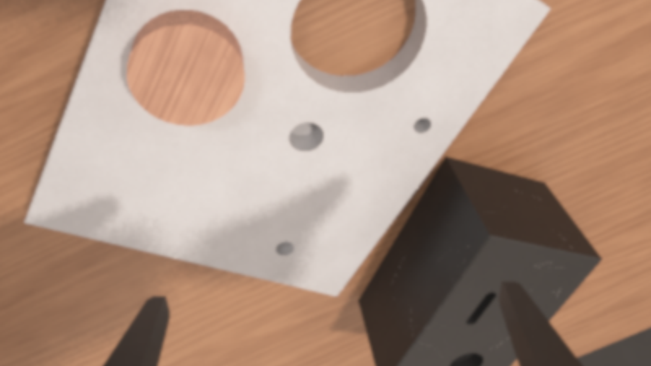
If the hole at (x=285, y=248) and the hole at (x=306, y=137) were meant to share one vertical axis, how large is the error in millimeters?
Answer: Around 46 mm.
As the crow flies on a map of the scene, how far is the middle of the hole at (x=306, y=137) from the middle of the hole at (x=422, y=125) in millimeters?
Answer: Around 36 mm.
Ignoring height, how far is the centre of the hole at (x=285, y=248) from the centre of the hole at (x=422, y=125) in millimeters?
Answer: Around 64 mm.
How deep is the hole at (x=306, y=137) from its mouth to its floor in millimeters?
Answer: Around 9 mm.
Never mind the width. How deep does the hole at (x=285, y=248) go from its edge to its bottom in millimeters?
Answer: Around 4 mm.
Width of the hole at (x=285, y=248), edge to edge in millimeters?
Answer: Around 6 mm.
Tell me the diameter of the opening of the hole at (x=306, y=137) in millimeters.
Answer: Around 11 mm.
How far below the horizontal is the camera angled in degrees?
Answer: Around 50 deg.
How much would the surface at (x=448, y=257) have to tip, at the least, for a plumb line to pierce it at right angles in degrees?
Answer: Around 90 deg.
